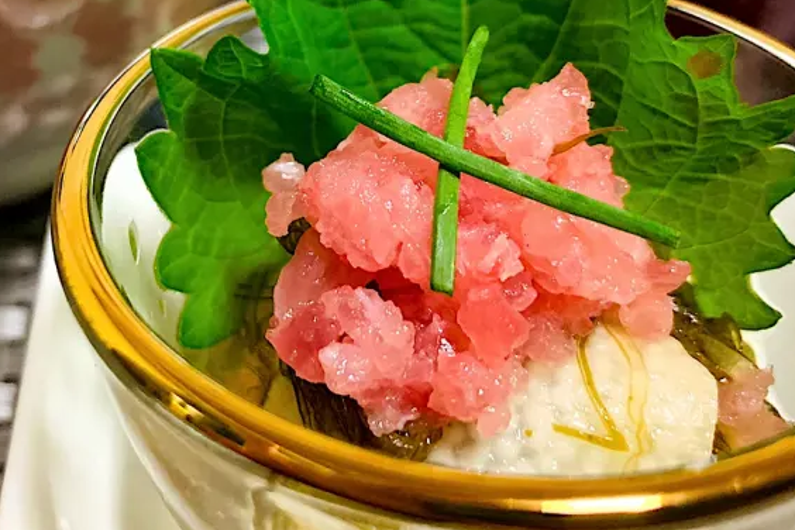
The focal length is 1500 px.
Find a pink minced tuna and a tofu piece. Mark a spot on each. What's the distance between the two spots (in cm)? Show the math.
Pink minced tuna: at (496, 261), depth ≈ 12.1 cm
Tofu piece: at (601, 413), depth ≈ 12.2 cm
Gap across the image ≈ 1.5 cm
Depth gap = 12.2 - 12.1 = 0.1 cm
Straight-line distance = √(gap across the image² + depth gap²) = √(1.5² + 0.1²) = 1.5 cm
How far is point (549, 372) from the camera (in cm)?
12.4
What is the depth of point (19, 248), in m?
0.184
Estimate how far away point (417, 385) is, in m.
0.120
